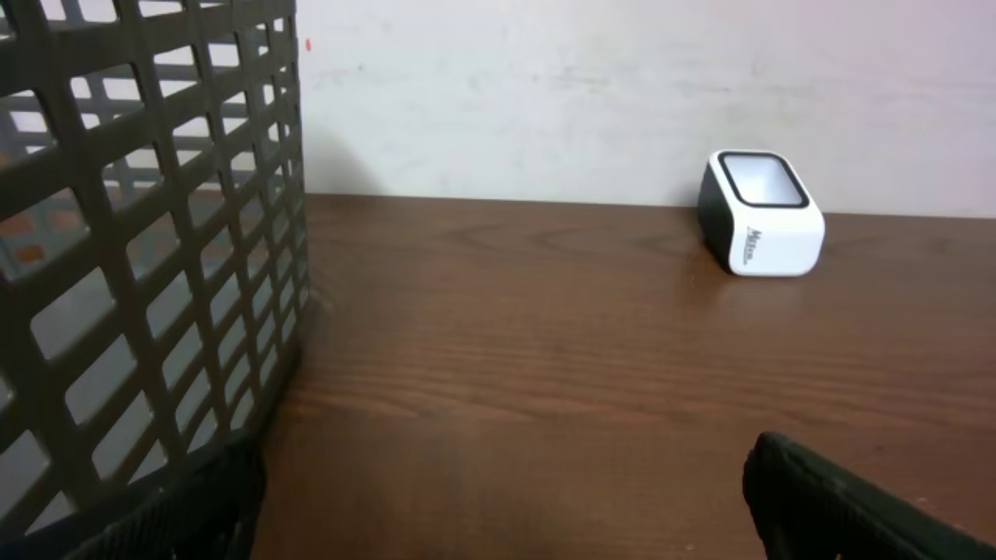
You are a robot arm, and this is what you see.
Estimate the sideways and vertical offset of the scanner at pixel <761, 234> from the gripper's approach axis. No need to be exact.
The gripper should go 9 inches right and 4 inches down.

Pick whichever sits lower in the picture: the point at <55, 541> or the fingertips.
In the picture, the point at <55, 541> appears lower than the fingertips.

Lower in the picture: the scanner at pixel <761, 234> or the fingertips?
The fingertips are lower in the picture.

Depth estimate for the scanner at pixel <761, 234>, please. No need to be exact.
Estimated at 18 inches.

